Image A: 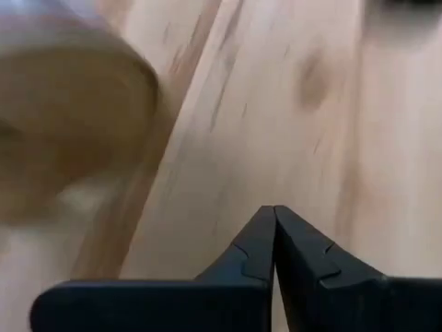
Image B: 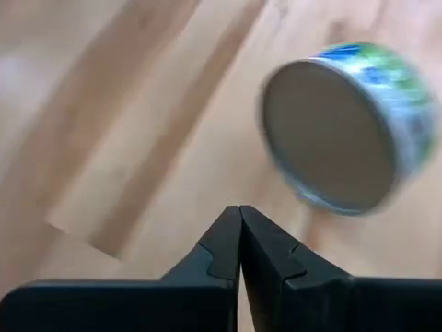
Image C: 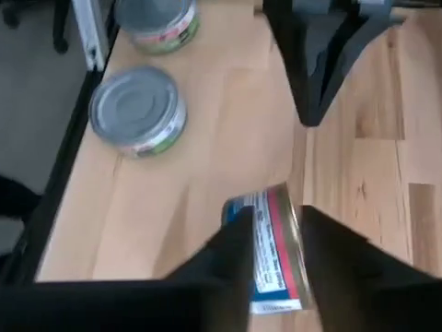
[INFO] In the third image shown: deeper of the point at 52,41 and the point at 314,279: The point at 52,41.
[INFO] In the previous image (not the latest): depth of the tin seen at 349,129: 0.132 m.
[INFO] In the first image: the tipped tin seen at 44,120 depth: 0.127 m.
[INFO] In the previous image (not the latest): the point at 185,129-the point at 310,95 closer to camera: The point at 310,95.
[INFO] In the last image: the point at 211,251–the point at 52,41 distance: 1.776 m.
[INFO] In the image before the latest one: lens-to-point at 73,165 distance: 0.168 m.
